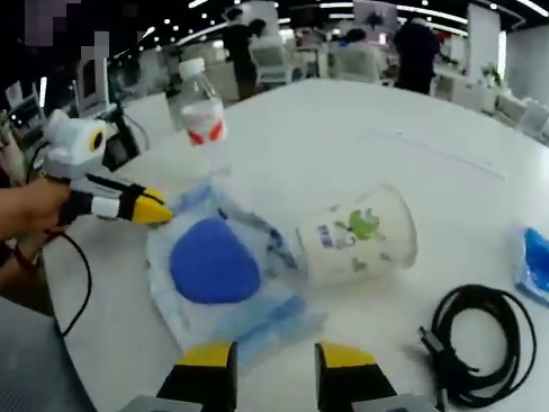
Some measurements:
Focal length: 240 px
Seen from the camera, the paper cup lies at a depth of 0.150 meters.
